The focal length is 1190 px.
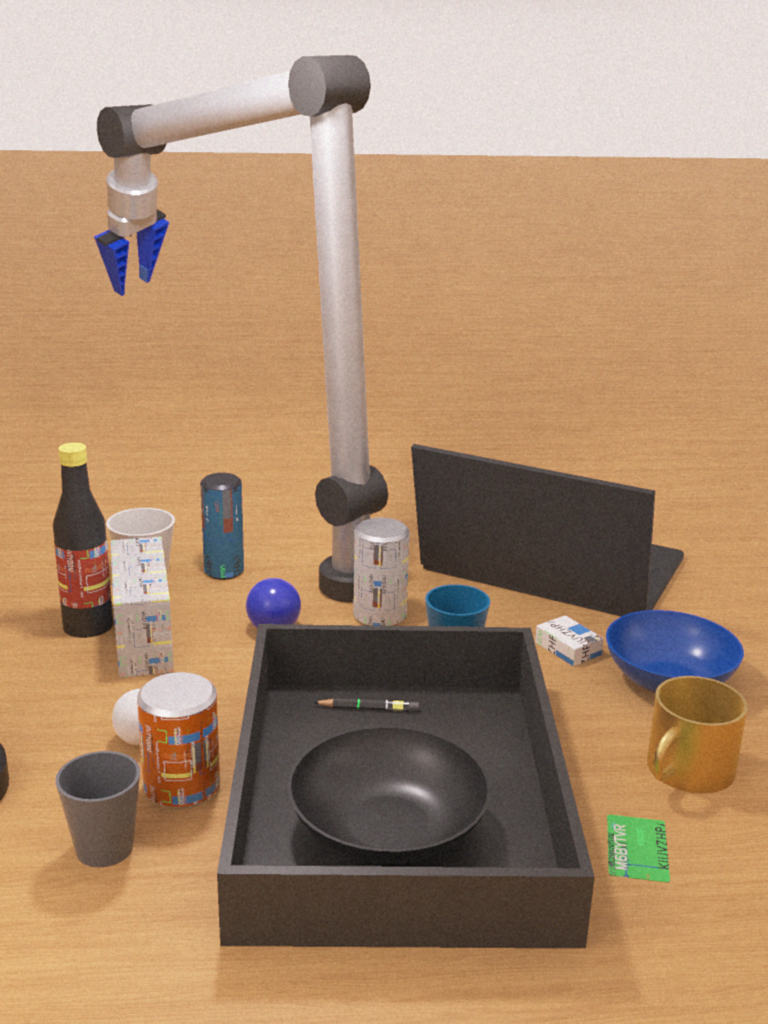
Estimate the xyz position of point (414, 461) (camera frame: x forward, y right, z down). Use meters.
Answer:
(1.498, 0.038, -0.064)

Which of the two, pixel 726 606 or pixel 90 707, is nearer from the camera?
pixel 90 707

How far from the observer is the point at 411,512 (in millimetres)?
1774

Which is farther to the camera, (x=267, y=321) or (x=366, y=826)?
(x=267, y=321)

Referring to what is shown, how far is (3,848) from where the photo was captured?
107.3cm

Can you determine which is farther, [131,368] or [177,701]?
[131,368]

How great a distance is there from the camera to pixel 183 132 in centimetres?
146.1

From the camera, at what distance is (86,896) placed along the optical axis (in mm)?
1020

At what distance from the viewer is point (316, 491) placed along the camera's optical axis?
4.876ft

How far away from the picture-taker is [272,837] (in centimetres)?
109.1

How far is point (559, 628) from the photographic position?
141.5 centimetres

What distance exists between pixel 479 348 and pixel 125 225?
1.124 meters

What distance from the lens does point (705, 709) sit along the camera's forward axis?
122.6 centimetres

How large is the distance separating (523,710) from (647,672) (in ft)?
0.459

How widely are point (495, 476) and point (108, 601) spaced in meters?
0.490

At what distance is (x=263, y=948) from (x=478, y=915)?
0.177m

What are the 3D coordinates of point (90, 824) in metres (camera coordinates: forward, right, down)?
(1.025, -0.253, 0.269)

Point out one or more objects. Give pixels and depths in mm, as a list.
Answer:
- can (222, 525): 1526 mm
- bottle (81, 550): 1371 mm
